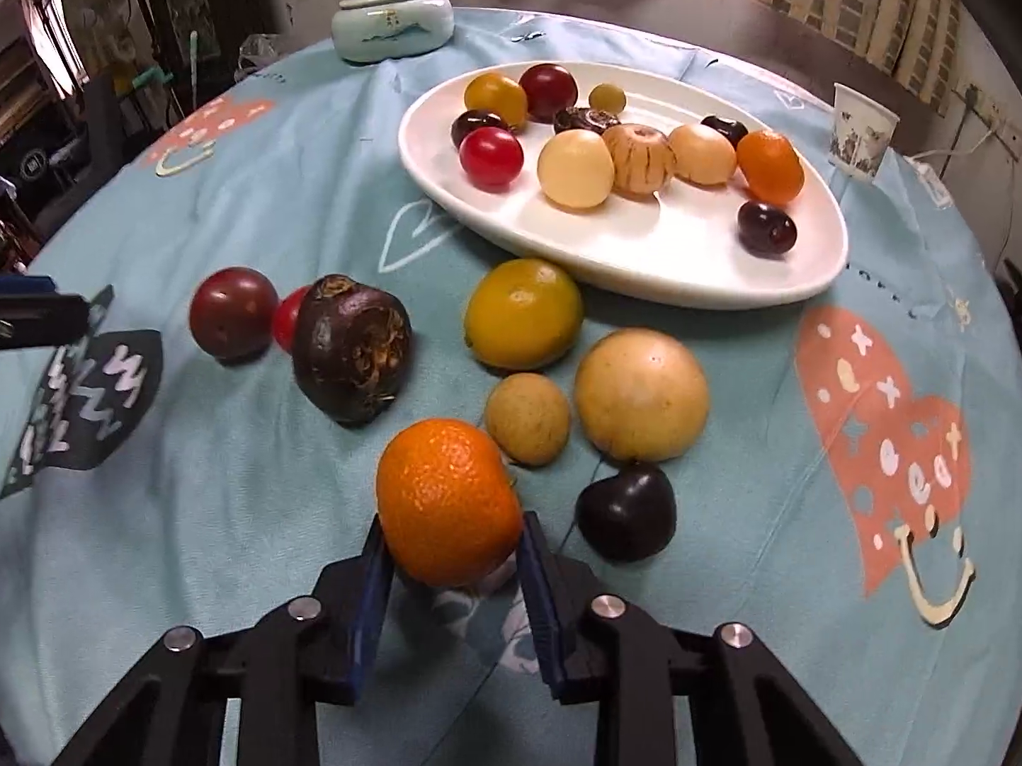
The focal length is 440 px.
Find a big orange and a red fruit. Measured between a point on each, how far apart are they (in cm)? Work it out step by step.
Big orange: pixel (450, 514), depth ≈ 9.9 cm
Red fruit: pixel (234, 306), depth ≈ 15.2 cm
Gap across the image ≈ 10.9 cm
Depth gap = 15.2 - 9.9 = 5.3 cm
Distance = sqrt(gap across the image^2 + depth gap^2) = sqrt(10.9^2 + 5.3^2) = 12.1 cm
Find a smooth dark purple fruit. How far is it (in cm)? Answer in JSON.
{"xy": [627, 514], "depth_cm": 11.3}
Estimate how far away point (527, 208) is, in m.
0.190
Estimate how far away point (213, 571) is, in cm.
12.9
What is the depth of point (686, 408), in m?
0.117
